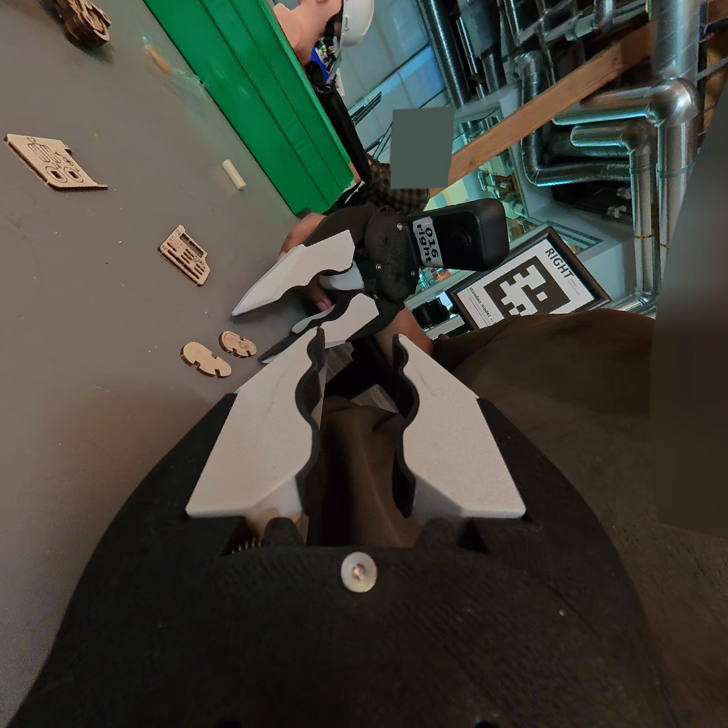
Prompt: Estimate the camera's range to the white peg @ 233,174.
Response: approx. 30 cm

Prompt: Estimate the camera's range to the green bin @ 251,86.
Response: approx. 36 cm

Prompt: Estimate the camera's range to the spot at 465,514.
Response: approx. 6 cm

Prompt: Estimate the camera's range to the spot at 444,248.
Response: approx. 23 cm

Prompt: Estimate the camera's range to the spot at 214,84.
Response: approx. 36 cm

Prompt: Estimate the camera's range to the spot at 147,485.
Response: approx. 7 cm

